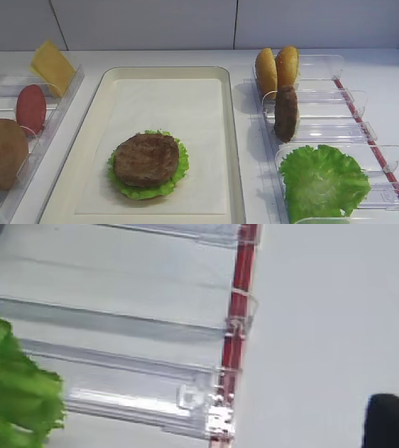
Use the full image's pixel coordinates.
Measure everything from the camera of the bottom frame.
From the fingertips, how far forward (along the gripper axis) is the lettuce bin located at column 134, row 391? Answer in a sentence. The remaining forward travel before the fingers are even with the lettuce bin located at column 134, row 391 is 17.4 centimeters.
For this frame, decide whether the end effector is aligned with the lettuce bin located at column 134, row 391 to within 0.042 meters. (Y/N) N
